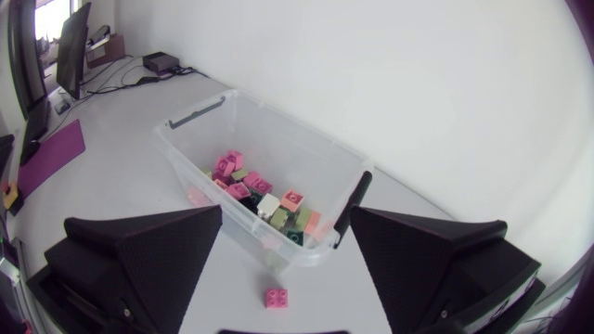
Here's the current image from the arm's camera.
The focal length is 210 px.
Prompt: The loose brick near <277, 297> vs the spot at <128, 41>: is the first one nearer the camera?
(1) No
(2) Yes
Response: 2

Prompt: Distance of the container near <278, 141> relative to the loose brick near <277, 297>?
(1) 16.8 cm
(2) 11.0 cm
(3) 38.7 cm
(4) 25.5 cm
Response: 4

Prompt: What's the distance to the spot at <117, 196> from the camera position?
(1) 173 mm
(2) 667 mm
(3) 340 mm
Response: 3

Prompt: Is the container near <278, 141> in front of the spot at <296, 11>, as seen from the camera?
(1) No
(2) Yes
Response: 2

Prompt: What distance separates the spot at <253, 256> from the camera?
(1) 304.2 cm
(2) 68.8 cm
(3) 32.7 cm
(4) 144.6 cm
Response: 3

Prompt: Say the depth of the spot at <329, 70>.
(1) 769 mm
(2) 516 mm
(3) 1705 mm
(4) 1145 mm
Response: 2

